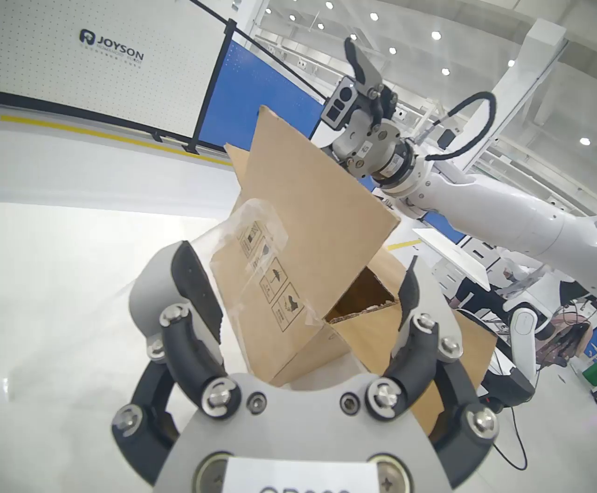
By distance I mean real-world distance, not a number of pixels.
The direct distance between the point at (88,185) and the point at (195,131) works out to 123 cm.
From the lens, the point at (219,72) is about 191 cm away.
Measured from the camera, the point at (197,193) is 177 cm away.
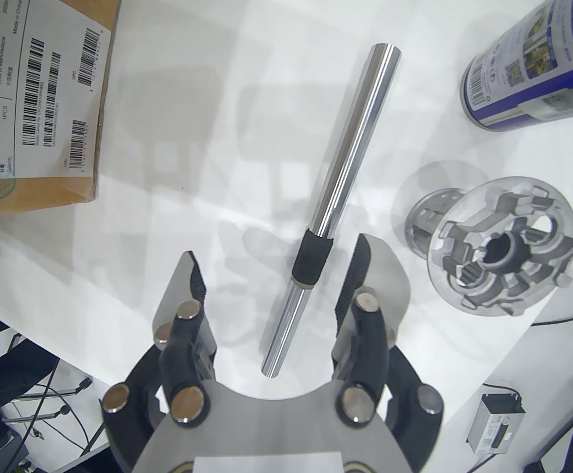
The direct distance between the grey cast-metal hub at (499,246) and the shiny metal rod at (351,155) works out to 8 cm.
From the lens, the grey cast-metal hub at (499,246) is about 9 cm away.
Measured from the camera, the point at (341,45) is 13 cm away.
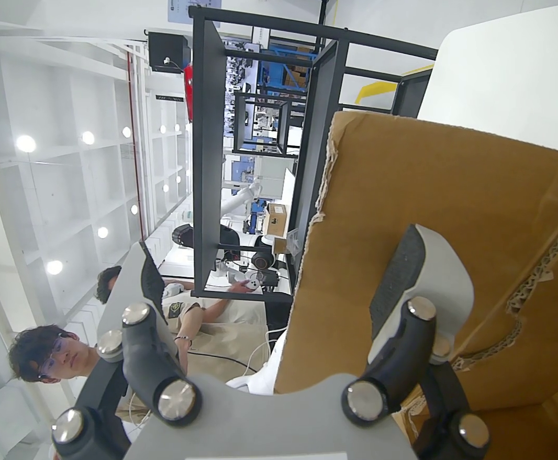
The direct distance between the upright cardboard panel at (375,176) and the point at (17,366) works out to 127 cm.
From the lens, the point at (88,435) is about 6 cm away.
Measured from the camera, the upright cardboard panel at (375,176) is 10 cm away.
